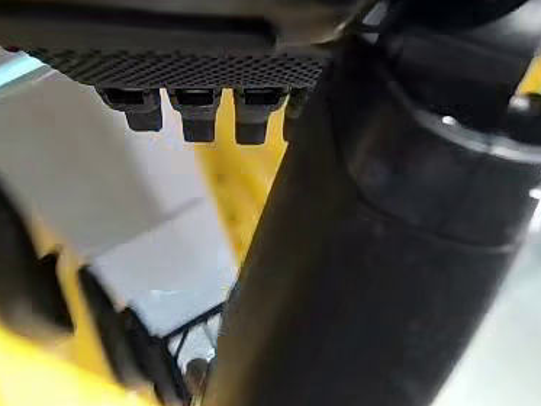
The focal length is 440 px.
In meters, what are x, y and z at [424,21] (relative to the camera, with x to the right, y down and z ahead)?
(0.018, -0.021, 0.051)

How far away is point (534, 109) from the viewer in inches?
2.34

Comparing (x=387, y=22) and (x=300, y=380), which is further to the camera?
(x=300, y=380)

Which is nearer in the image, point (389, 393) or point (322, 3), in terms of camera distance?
point (322, 3)

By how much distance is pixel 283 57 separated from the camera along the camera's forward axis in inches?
2.85

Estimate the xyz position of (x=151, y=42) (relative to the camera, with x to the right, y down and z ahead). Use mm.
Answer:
(-17, -23, 59)

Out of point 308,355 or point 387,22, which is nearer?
point 387,22

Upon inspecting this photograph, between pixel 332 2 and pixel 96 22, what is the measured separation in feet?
0.100

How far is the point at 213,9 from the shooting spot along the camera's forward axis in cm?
5.1

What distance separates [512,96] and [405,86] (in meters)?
0.014

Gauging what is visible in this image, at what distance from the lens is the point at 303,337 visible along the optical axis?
0.072 meters

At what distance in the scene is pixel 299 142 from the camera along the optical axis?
6.6cm

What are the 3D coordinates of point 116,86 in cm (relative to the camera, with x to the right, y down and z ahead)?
(-3.4, -2.6, 9.3)

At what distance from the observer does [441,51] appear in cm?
5.2

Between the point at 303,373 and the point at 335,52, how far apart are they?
0.051 metres

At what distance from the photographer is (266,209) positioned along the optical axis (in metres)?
0.075

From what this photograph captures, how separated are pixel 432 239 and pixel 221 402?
0.057m

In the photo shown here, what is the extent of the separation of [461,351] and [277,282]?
29 mm

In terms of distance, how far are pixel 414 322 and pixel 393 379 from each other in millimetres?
11

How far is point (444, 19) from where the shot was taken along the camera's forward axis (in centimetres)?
5.1

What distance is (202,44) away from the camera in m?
0.058
